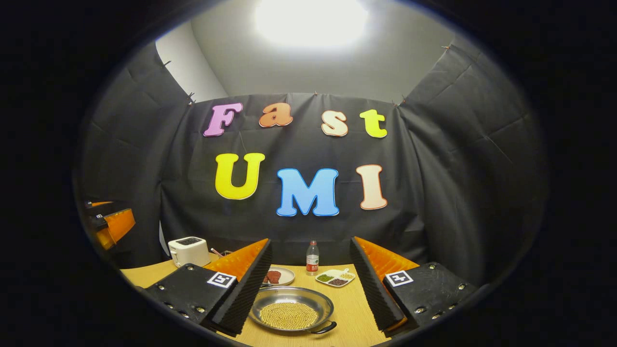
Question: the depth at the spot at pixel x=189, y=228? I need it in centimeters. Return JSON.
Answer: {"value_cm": 74.4}

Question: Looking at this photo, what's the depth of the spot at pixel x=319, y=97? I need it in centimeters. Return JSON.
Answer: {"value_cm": 107.5}

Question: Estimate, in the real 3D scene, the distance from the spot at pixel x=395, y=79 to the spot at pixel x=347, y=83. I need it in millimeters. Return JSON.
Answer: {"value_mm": 867}

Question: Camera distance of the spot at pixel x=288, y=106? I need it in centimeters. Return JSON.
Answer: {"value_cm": 104.1}

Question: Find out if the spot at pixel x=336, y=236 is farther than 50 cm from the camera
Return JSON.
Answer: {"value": true}

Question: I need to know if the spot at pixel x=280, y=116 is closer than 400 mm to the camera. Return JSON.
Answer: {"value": false}

